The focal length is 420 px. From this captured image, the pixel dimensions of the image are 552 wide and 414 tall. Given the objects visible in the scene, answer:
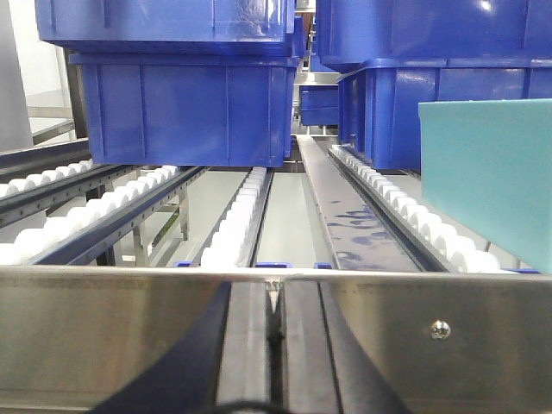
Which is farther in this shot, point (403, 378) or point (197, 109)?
point (197, 109)

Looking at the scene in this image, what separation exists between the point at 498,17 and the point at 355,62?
0.760ft

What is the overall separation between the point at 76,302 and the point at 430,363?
167 mm

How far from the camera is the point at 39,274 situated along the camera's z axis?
0.663 feet

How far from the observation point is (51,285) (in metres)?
0.203

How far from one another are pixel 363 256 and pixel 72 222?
0.835ft

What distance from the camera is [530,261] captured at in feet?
0.904

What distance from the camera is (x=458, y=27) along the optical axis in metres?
0.683

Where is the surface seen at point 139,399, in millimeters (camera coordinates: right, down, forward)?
(-19, 32, 65)

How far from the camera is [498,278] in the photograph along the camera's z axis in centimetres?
19.6

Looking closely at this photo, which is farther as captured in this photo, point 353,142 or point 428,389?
point 353,142

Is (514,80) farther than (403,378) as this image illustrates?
Yes

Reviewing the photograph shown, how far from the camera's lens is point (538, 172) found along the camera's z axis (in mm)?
258

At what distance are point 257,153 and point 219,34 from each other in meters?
0.193

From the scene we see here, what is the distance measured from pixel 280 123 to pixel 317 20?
0.261m

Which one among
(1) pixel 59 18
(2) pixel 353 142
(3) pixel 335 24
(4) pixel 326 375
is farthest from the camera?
(2) pixel 353 142

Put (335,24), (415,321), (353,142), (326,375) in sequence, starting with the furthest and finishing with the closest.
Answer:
1. (353,142)
2. (335,24)
3. (415,321)
4. (326,375)

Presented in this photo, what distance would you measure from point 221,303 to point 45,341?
0.150 m

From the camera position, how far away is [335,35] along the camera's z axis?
27.27 inches

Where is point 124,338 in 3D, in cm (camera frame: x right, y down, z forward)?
(-6.6, 7.1, 20.4)

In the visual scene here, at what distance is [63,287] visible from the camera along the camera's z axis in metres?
0.203

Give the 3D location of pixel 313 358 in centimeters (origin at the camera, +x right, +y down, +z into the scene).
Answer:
(0.9, 3.2, 8.2)

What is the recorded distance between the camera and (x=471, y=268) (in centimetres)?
27.1
